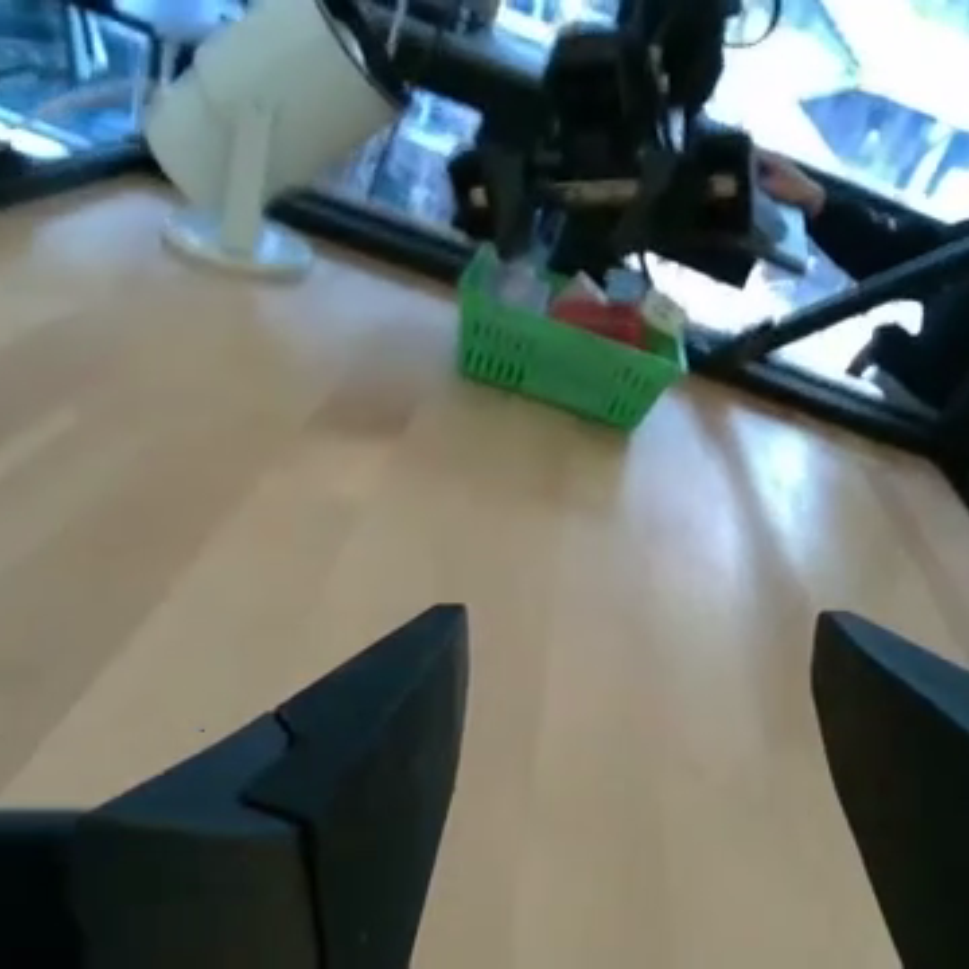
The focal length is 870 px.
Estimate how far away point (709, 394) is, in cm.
71.7
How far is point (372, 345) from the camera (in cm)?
56.5
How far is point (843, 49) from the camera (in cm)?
318.2
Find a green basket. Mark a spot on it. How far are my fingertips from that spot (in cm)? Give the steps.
Where the fingertips would meet: at (637, 645), depth: about 11.0 cm
Green basket: at (528, 353), depth: about 56.3 cm
Forward = object depth - fingertip depth = 56.3 - 11.0 = 45.3 cm
Right of the fingertips: about -2.8 cm
Down from the fingertips: about -10.9 cm
Straight-line distance = sqrt(forward^2 + right^2 + down^2) = sqrt(45.3^2 + (-2.8)^2 + (-10.9)^2) = 46.7 cm
